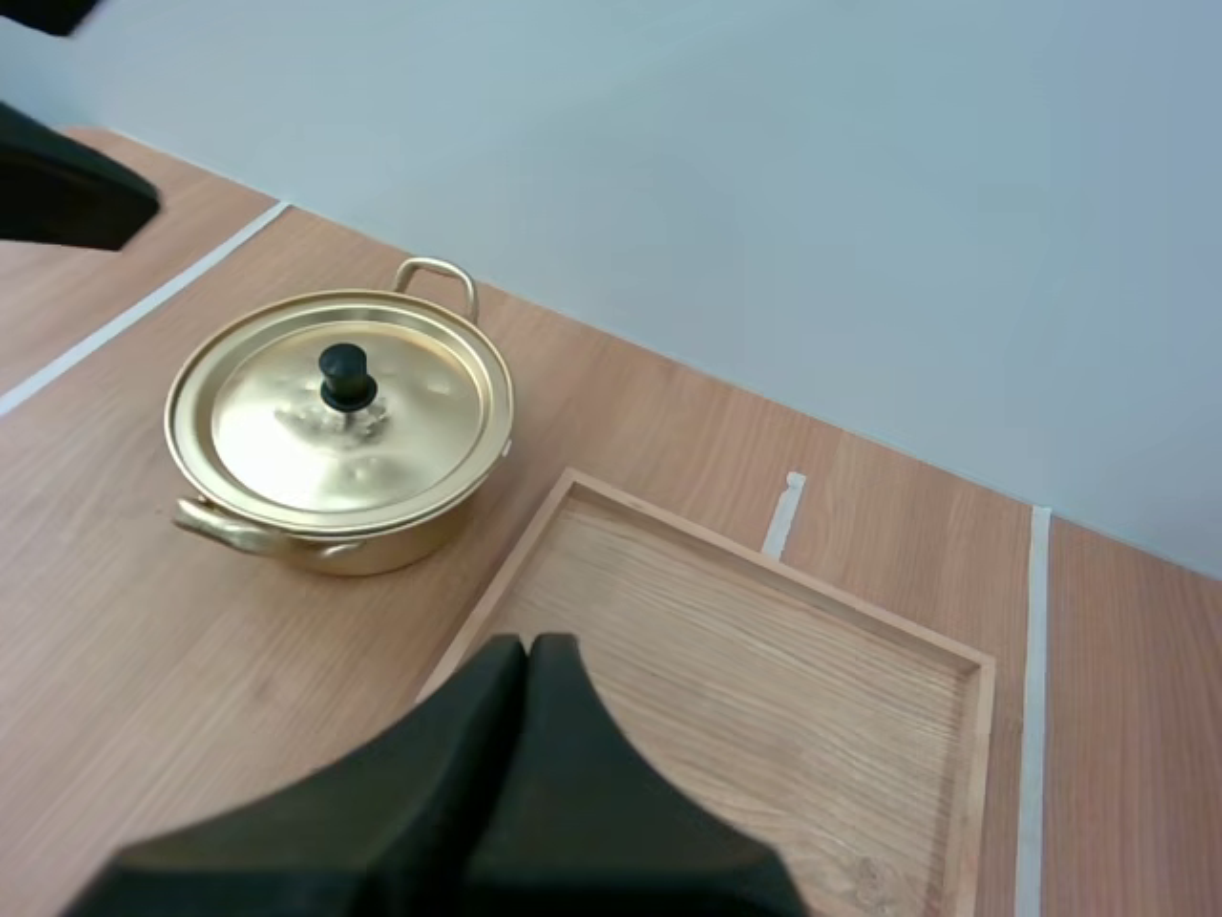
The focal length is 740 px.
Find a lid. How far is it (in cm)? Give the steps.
Position in the image: (411, 411)
Edge pixels: (167, 412), (512, 412)
Apparent span = 512 − 167 = 345 px
True span ≈ 16.8 cm
Distance = focal length × true span / apparent span = 740 × 16.8 / 345 = 36.0 cm
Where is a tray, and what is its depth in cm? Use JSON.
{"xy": [764, 648], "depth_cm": 39.6}
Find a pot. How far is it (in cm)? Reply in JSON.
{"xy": [363, 545], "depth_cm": 34.8}
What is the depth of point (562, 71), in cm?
42.0
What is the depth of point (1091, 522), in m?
0.492
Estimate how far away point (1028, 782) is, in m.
0.378
